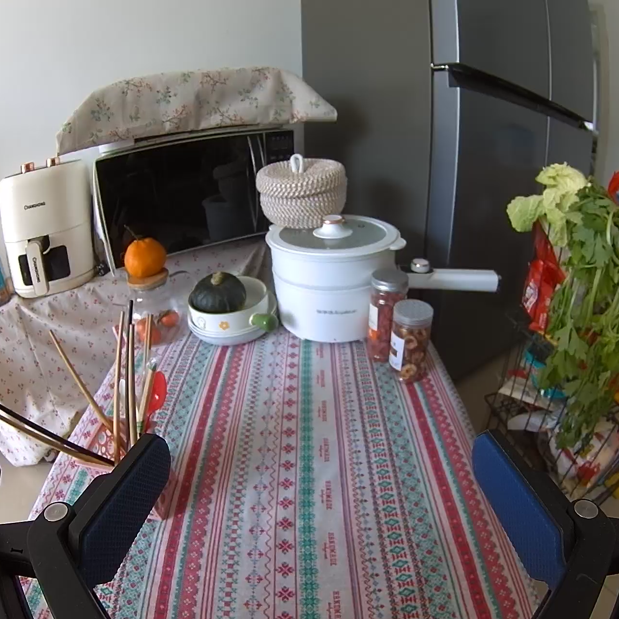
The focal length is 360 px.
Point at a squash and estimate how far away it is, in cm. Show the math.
Pixel: (219, 293)
Edges: (191, 292), (246, 292)
Size in pixels = 246 − 191 = 55 px
Real size ≈ 10.3 cm
Depth = focal length × real size / size in pixels = 360 × 10.3 / 55 = 67.4 cm
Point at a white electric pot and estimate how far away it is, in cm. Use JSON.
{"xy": [323, 266], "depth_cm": 55.4}
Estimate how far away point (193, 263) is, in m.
0.797
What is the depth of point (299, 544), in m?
0.327
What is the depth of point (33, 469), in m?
0.665
